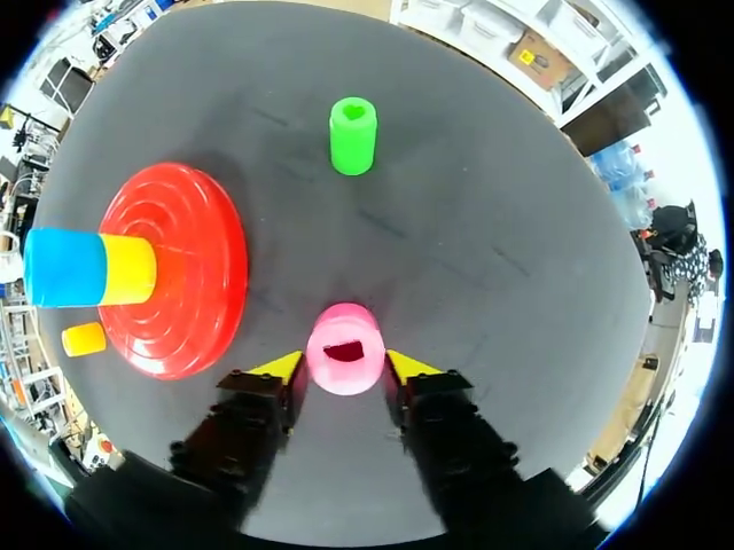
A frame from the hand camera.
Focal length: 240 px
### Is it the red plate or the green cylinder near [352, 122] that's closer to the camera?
The green cylinder.

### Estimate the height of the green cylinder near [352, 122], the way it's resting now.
0.052 m.

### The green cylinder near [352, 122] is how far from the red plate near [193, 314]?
0.144 m.

